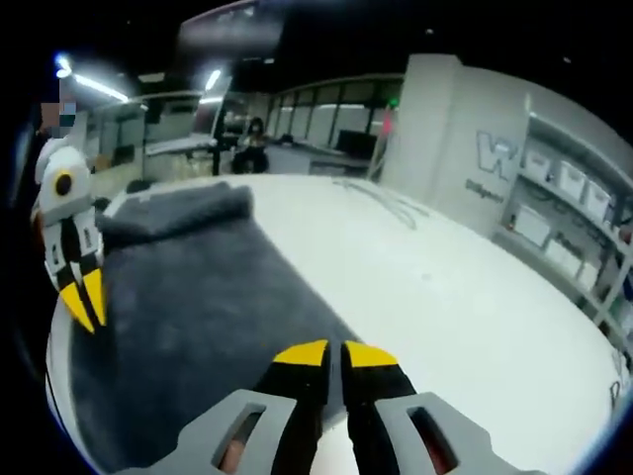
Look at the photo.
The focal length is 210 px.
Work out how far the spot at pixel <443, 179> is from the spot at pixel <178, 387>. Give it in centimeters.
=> 286.3 centimeters
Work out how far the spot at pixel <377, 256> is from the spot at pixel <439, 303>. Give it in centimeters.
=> 14.0 centimeters
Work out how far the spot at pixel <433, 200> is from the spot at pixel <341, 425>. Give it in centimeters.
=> 280.1 centimeters
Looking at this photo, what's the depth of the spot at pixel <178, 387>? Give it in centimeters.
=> 10.8 centimeters
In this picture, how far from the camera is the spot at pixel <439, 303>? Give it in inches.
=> 11.2 inches
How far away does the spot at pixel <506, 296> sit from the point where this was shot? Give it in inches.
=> 13.3 inches
